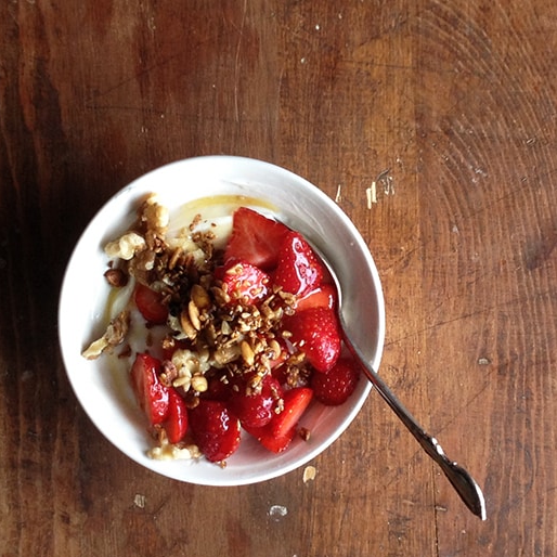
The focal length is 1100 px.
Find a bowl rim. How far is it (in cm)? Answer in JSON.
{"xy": [334, 259], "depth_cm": 52.5}
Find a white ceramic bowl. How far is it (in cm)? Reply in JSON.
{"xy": [179, 198], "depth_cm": 52.9}
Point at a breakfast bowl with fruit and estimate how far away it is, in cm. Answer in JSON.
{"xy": [218, 322], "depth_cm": 50.6}
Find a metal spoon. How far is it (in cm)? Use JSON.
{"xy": [409, 419], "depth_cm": 49.9}
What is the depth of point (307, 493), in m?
0.565
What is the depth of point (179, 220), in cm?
53.4
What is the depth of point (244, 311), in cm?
50.2
